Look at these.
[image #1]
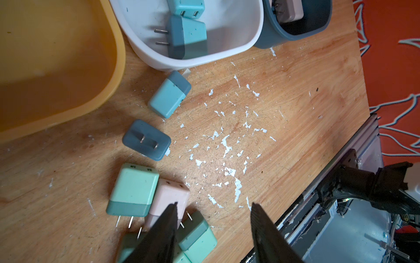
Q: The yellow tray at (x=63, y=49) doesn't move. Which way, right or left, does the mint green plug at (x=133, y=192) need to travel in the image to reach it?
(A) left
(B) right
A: A
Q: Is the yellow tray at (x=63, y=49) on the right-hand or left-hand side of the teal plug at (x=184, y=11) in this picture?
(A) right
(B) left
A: B
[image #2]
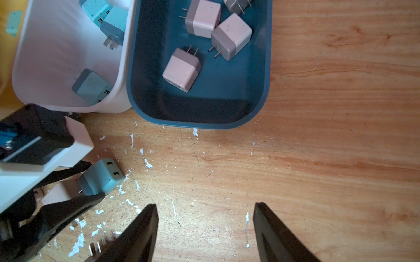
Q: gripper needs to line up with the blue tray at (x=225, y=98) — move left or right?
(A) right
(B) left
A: A
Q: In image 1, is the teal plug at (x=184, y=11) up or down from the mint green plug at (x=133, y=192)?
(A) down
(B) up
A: B
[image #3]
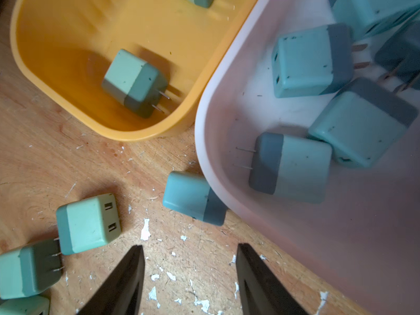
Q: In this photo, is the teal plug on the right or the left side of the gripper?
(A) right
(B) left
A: B
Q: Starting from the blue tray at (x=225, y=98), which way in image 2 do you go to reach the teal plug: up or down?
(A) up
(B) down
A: A
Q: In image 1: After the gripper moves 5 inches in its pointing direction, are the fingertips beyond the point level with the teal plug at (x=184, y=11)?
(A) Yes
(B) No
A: B
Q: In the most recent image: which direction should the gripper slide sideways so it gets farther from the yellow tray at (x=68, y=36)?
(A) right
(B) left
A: A
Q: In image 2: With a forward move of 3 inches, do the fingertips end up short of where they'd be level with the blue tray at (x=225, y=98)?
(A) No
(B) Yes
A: B
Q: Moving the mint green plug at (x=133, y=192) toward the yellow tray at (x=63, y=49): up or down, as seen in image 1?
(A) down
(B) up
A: B
